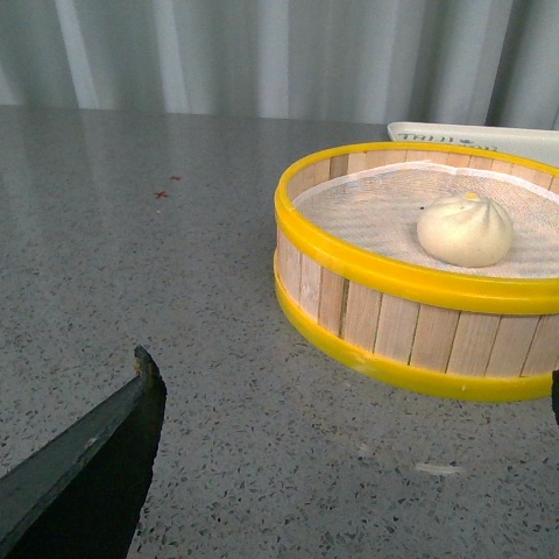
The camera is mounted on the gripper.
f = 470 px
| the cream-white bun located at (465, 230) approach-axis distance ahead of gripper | 17 centimeters. |
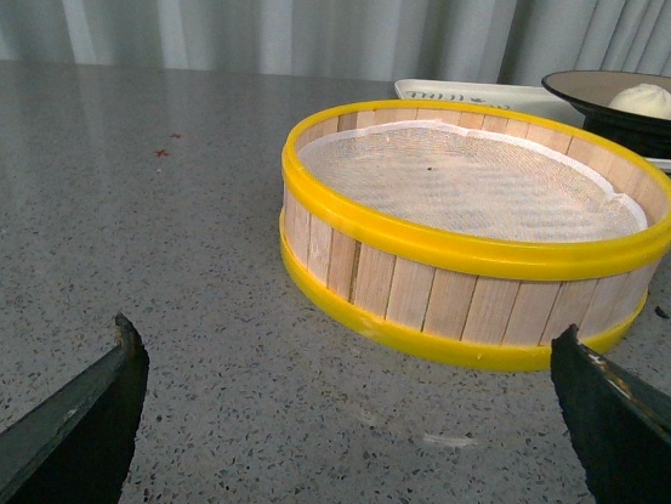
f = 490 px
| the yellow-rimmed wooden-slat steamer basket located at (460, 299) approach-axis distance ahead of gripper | 9 centimeters. |
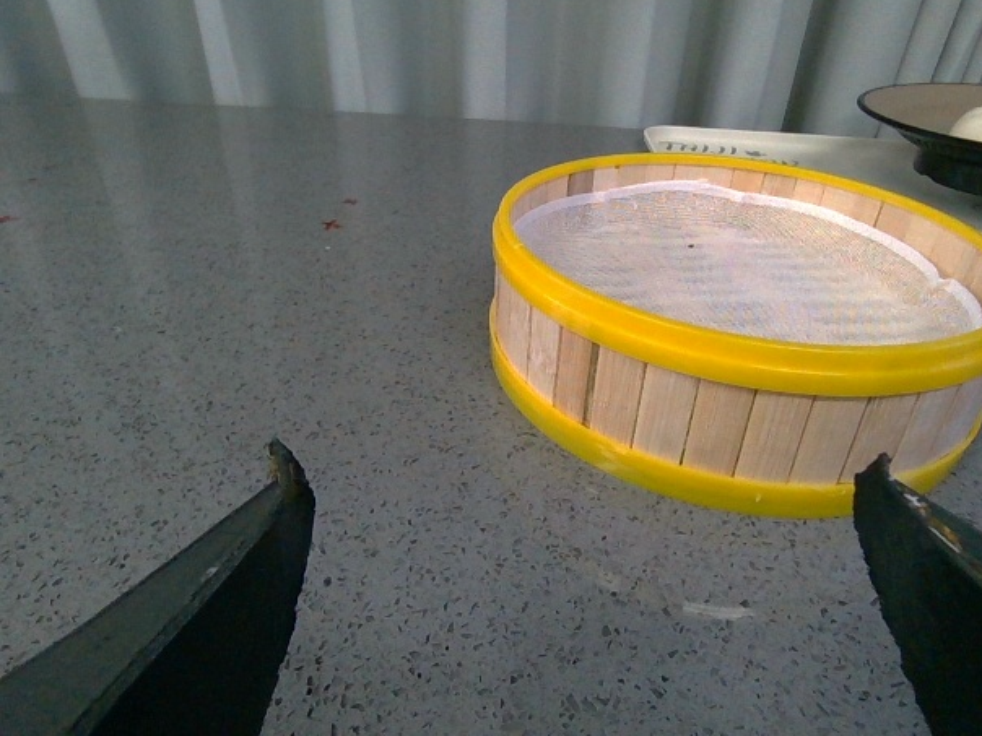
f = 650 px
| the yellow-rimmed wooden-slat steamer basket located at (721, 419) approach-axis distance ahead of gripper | 9 centimeters. |
